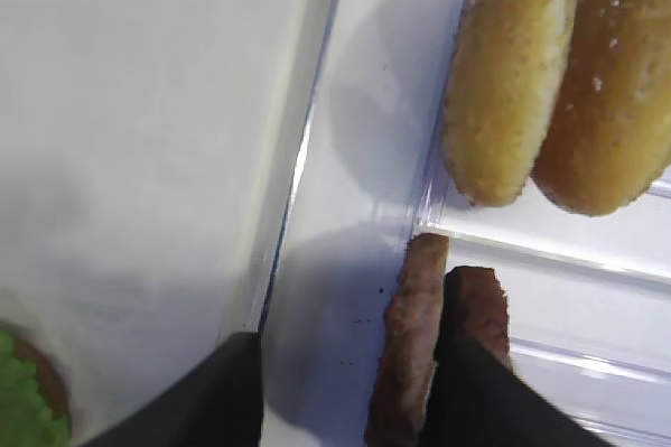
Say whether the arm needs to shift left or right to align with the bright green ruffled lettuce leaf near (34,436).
left
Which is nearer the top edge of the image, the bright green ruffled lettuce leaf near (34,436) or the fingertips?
the fingertips
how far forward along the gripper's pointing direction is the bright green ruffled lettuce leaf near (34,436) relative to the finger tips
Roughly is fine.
8 centimeters
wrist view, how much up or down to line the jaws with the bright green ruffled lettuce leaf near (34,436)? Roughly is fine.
down 8 centimeters
